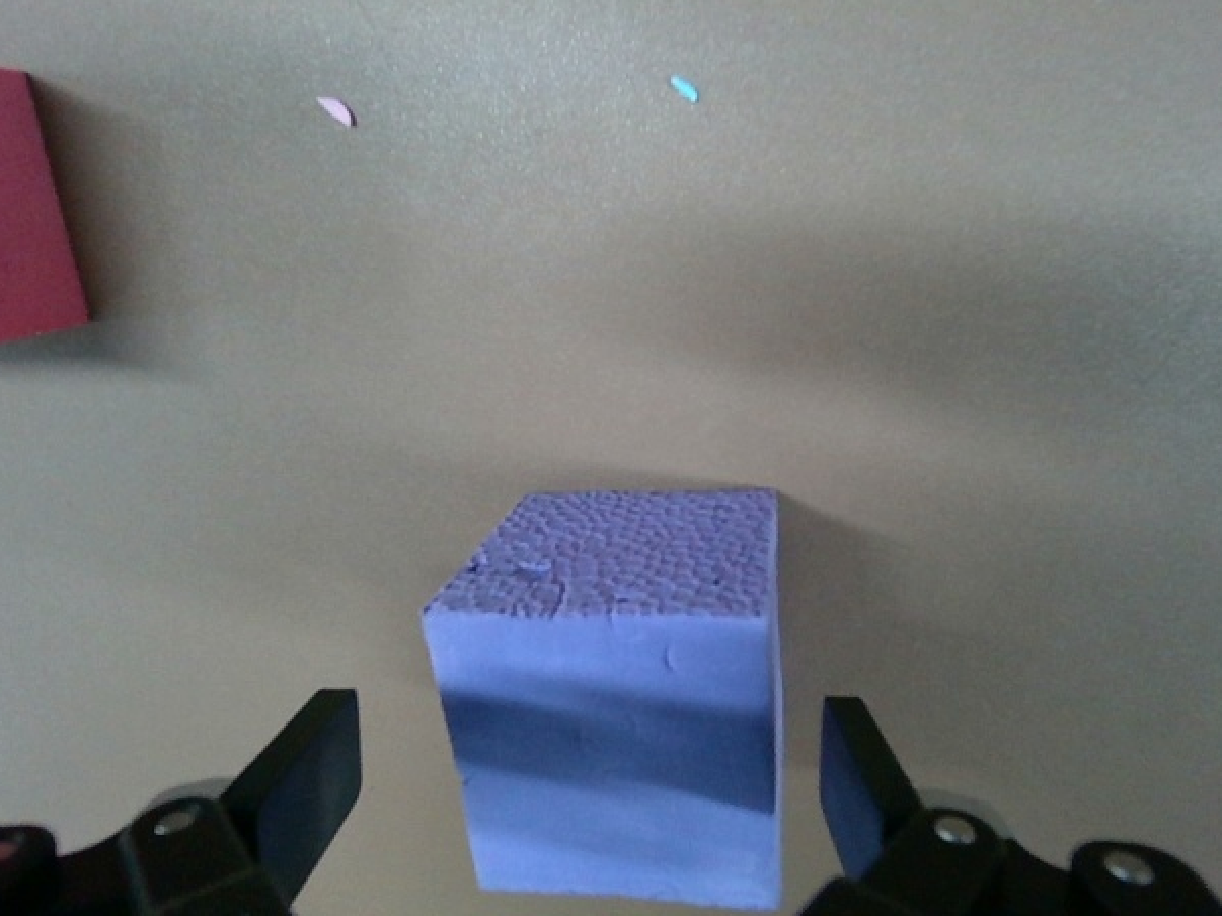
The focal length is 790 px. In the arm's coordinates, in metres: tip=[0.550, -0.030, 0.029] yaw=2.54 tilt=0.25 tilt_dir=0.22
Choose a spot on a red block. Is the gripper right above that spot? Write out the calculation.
Red block: at (29, 209)
Going straight down, the gripper lands at: (591, 735)
Error right in the image ≈ -0.135 m
Error up in the image ≈ 0.110 m
Image right, in the arm's axes = (cos(yaw), sin(yaw)) = (cos(2.54), sin(2.54)) = (-0.824, 0.566)
Image up, in the arm's axes = (-sin(yaw), cos(yaw)) = (-0.566, -0.824)
Move = error right * image right + error up * image up = -0.135 * (-0.824, 0.566) + 0.110 * (-0.566, -0.824) = (0.049, -0.167) m
Goal = tip + move = (0.550, -0.030) + (0.049, -0.167) = (0.599, -0.197) m
Length of the move = sqrt(0.049^2 + (-0.167)^2) = 0.174 m
Lined up (within 0.02 m)? 0.174 >= 0.02, so no
